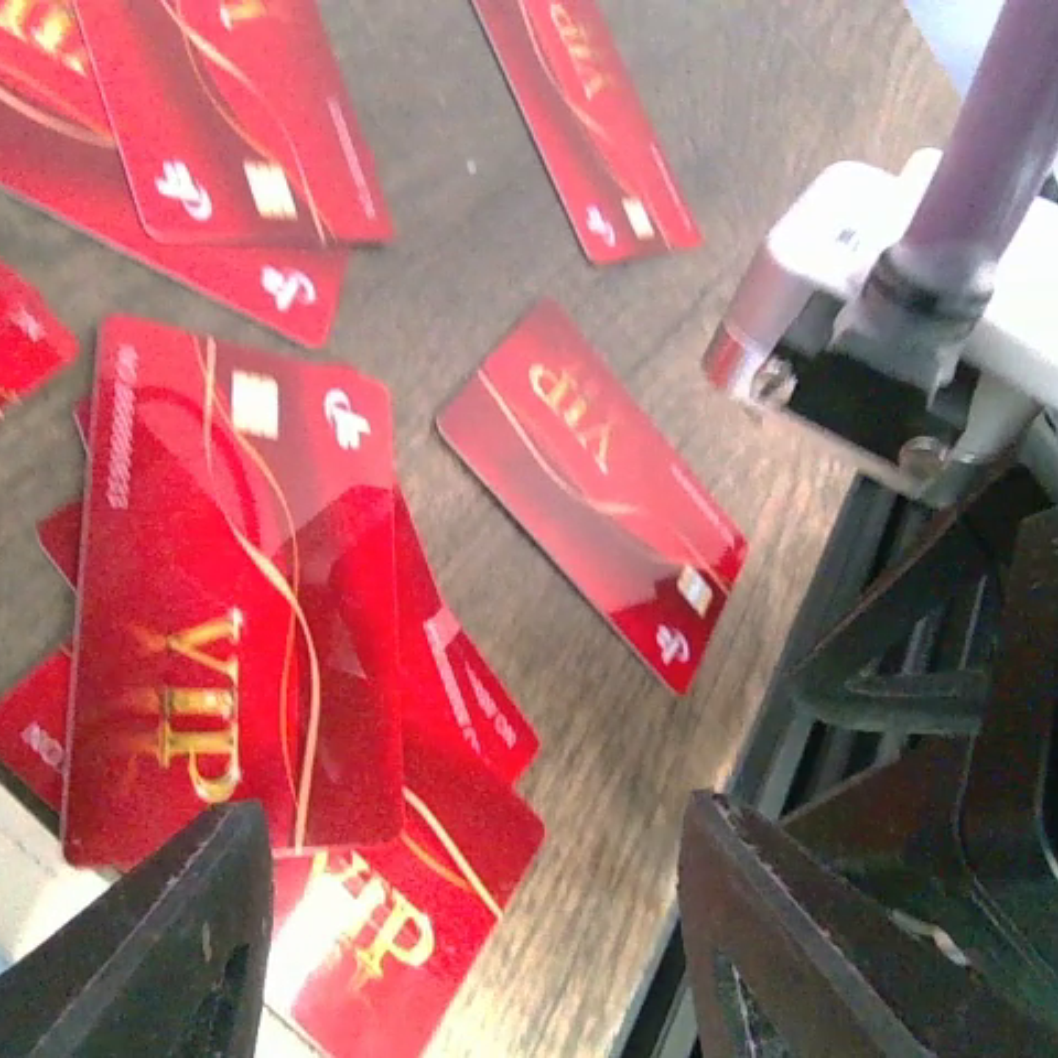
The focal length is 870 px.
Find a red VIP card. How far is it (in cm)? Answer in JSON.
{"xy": [547, 428], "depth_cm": 19.5}
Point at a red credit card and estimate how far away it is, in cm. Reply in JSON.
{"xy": [554, 45], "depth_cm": 23.8}
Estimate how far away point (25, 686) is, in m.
0.121
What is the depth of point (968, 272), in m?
0.103
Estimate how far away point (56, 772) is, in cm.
12.0
